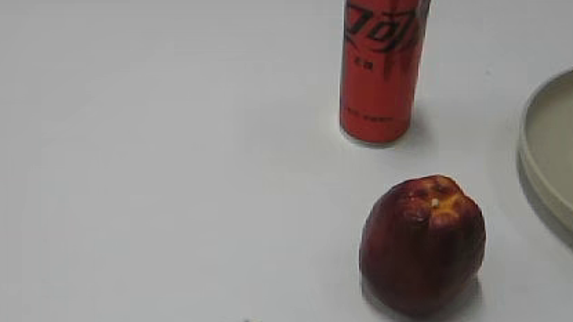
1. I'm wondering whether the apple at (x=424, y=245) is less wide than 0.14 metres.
yes
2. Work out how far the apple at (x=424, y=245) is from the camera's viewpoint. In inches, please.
13.2 inches
